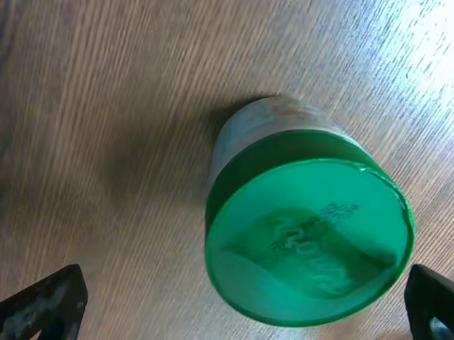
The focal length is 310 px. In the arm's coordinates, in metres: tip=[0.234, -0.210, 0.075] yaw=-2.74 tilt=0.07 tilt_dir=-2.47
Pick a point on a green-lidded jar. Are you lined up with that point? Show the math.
Green-lidded jar: pixel (309, 218)
Where the gripper would land: (247, 275)
Gap right in the picture ≈ 0.018 m
Gap up in the picture ≈ 0.021 m
Picture right, in the arm's axes = (cos(yaw), sin(yaw)) = (cos(-2.74), sin(-2.74)) = (-0.920, -0.391)
Picture up, in the arm's axes = (-sin(yaw), cos(yaw)) = (0.391, -0.920)
Move = gap right × picture right + gap up × picture up = 0.018 × (-0.920, -0.391) + 0.021 × (0.391, -0.920) = (-0.008, -0.026) m
Target = tip + move = (0.234, -0.210) + (-0.008, -0.026) = (0.226, -0.236) m
Length of the move = √((-0.008)² + (-0.026)²) = 0.027 m
Lined up (within 0.02 m)? 0.027 ≥ 0.02, so no
